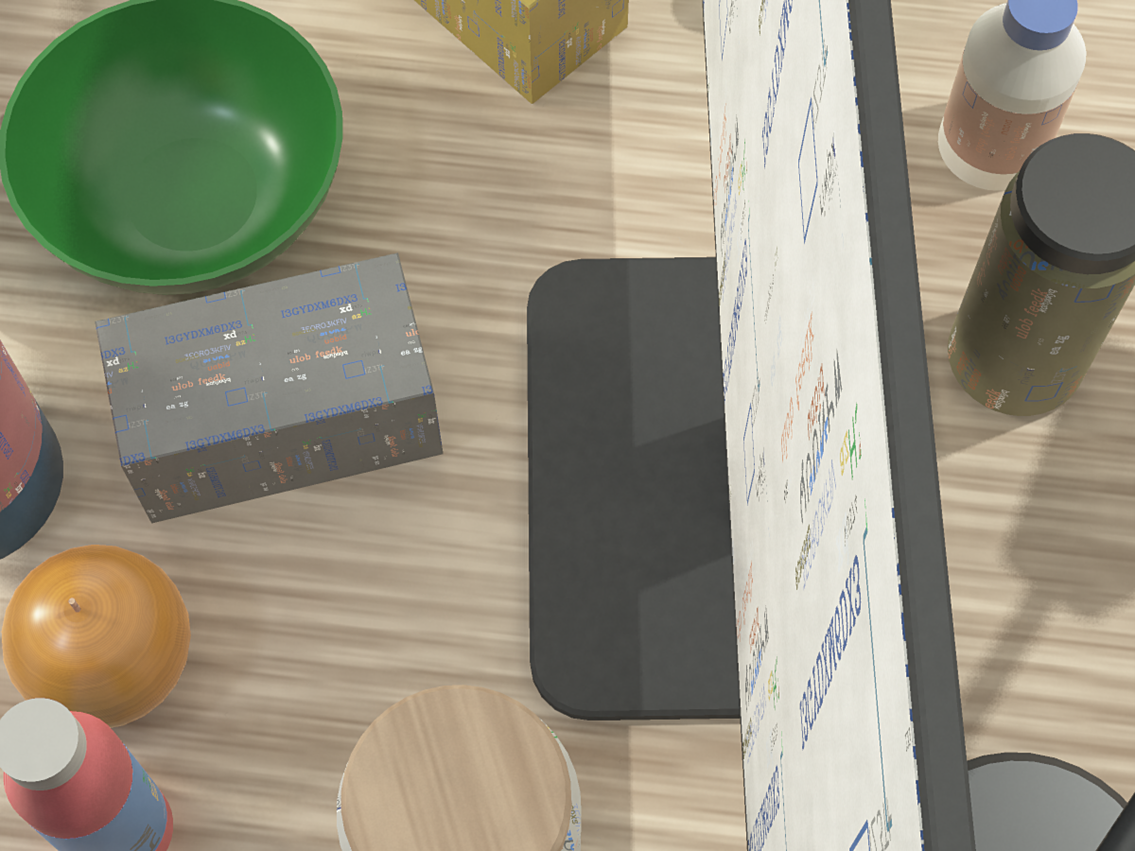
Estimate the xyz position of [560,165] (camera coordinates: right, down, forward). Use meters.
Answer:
(-0.003, -0.125, 0.954)

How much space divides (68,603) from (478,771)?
20.4 cm

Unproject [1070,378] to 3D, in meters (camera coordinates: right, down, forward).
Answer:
(0.220, -0.020, 0.865)

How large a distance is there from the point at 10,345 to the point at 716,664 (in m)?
0.357

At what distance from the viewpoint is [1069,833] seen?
80.4 centimetres

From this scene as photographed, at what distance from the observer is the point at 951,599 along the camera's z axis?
864 millimetres

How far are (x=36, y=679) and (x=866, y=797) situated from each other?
450mm

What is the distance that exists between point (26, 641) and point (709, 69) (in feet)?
1.208

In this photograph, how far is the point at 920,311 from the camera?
1.338ft

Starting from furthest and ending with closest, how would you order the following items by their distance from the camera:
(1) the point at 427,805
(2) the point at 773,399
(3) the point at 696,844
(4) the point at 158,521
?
1. (4) the point at 158,521
2. (3) the point at 696,844
3. (1) the point at 427,805
4. (2) the point at 773,399

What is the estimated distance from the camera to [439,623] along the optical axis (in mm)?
860

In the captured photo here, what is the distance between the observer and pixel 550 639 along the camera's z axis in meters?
0.846

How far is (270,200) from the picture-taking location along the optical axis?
0.940 meters

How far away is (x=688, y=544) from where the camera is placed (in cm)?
86.4

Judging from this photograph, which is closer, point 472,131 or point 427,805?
point 427,805

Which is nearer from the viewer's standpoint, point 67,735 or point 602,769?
point 67,735

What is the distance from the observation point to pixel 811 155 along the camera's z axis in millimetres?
515
